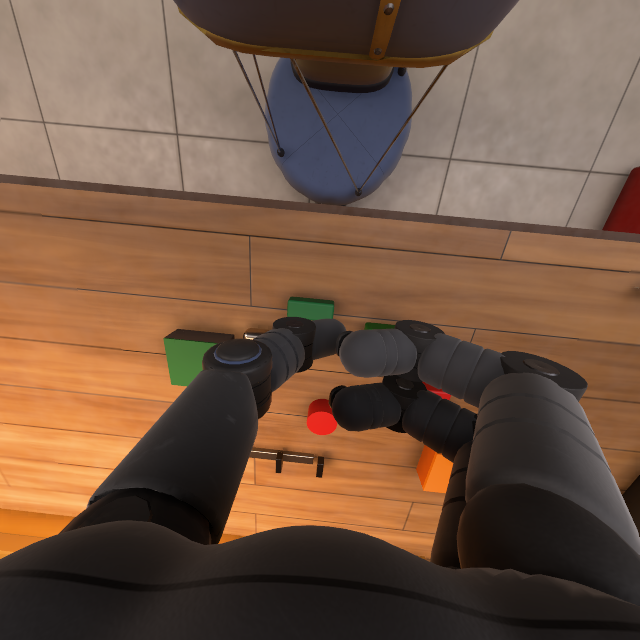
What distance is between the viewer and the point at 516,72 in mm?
913

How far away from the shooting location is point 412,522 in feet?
1.887

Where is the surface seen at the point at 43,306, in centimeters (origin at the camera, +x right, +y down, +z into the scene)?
(-47.9, -2.3, 41.0)

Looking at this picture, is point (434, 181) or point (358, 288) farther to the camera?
point (434, 181)

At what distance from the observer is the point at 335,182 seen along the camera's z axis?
905 millimetres

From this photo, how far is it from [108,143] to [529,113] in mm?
1804

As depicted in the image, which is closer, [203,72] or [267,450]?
[267,450]

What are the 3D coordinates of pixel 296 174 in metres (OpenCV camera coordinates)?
(-0.090, -0.557, 0.906)

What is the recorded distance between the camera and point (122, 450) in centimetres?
53.3

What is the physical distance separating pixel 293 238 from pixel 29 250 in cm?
42.2

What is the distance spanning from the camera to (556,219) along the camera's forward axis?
108.9 cm

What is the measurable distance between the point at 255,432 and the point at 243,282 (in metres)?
0.329

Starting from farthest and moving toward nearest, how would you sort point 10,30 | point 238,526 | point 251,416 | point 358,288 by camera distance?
point 10,30 → point 238,526 → point 358,288 → point 251,416

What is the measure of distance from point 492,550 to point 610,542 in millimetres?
16

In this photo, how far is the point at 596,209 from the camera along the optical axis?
1067 millimetres

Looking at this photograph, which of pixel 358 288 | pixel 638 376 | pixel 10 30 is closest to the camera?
pixel 358 288

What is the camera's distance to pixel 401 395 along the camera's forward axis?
0.109m

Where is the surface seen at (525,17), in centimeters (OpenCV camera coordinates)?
(74.5, -109.7, 85.8)

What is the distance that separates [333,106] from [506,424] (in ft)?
3.549

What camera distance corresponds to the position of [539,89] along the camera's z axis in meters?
0.928

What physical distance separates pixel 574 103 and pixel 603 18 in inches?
9.49

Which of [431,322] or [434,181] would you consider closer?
[431,322]

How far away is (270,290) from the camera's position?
0.379m
